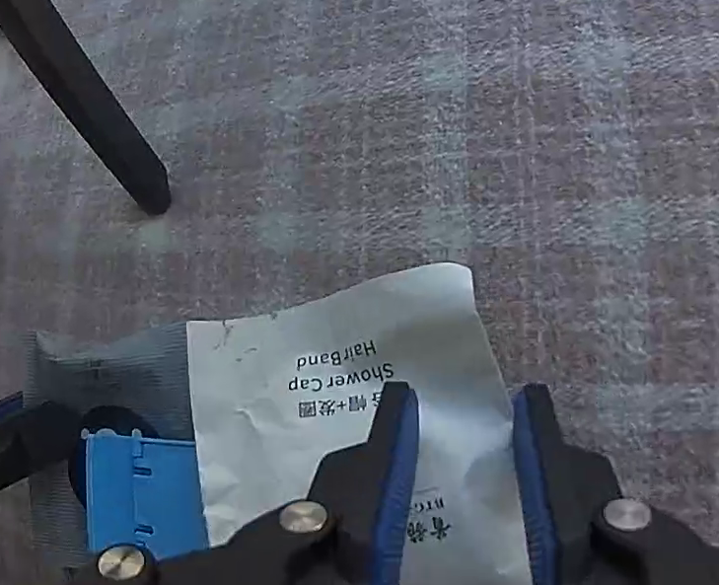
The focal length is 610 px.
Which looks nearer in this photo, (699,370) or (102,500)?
(699,370)

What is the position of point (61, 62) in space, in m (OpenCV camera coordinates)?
(-0.086, -0.061, 0.147)

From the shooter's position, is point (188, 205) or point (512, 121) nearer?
point (512, 121)

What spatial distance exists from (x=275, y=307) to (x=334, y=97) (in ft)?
0.192

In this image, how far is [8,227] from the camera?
0.764 ft

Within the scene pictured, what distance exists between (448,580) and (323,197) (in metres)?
0.098

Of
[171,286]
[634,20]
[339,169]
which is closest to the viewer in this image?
[634,20]

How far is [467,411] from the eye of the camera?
0.119m

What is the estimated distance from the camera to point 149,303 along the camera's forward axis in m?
0.182

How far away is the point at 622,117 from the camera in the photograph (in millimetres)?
123

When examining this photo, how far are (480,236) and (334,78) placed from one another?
63 mm

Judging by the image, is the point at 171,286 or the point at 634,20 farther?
the point at 171,286

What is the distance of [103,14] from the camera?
0.734ft

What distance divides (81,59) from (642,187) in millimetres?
151

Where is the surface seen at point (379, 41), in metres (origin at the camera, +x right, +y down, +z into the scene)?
(0.004, -0.068, 0.156)

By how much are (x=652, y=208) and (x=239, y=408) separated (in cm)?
10.2

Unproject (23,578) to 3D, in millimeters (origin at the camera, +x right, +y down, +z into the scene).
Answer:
(-147, 121, 208)

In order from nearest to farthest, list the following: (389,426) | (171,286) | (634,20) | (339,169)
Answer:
(389,426)
(634,20)
(339,169)
(171,286)

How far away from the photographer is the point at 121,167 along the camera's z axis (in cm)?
17.3

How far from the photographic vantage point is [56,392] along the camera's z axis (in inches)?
6.95

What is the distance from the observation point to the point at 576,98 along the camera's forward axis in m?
0.129

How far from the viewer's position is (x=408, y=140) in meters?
0.148

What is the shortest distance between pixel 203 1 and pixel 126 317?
0.363 feet
